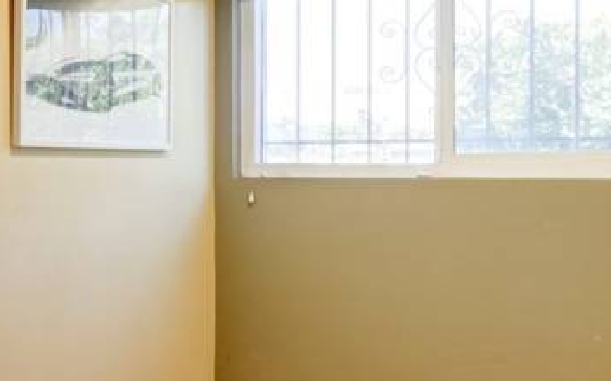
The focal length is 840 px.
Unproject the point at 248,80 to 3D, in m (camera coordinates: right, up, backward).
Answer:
(-0.23, 0.44, -3.38)

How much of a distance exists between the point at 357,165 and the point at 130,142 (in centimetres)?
90

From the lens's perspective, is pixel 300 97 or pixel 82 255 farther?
pixel 300 97

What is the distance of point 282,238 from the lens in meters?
3.29

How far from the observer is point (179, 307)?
10.3 ft

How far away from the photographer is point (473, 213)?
304 cm

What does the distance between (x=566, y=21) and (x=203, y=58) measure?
131cm

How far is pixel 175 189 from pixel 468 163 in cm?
105

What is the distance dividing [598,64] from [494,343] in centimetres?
99

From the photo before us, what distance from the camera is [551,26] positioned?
2.95 meters

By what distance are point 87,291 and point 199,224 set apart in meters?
0.79

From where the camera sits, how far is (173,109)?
3060mm

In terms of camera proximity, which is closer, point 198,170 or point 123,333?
point 123,333

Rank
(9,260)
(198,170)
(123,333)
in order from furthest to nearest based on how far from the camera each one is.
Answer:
(198,170), (123,333), (9,260)

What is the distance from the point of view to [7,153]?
2.20 metres

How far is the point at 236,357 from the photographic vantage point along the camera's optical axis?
3.38 metres

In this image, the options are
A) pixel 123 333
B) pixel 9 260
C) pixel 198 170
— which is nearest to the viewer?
pixel 9 260

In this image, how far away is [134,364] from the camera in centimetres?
283

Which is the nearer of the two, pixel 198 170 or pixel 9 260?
pixel 9 260

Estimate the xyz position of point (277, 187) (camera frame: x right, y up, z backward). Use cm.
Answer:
(-11, 1, -330)

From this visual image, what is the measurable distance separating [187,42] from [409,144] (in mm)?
908

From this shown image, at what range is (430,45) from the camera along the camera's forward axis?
3.10m

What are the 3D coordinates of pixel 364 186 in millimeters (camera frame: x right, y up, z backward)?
(208, 18, -3169)
